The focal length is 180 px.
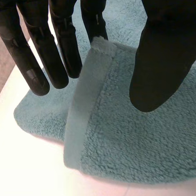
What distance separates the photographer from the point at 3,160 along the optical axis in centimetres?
34.6

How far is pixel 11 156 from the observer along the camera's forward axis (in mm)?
325

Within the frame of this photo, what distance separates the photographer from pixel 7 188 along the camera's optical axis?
29.0 cm

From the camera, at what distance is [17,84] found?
0.474 m

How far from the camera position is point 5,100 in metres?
0.488

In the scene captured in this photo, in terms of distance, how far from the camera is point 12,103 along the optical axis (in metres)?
0.444

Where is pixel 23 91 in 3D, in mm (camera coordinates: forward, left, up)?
(423, 184, 15)

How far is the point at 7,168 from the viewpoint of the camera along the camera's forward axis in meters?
0.318

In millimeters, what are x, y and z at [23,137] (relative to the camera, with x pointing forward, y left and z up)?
(325, 141, -75)

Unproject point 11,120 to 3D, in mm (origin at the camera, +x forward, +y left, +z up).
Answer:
(404, 205, -53)

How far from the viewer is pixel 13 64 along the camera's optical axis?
0.571m

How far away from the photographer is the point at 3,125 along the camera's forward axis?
0.427m
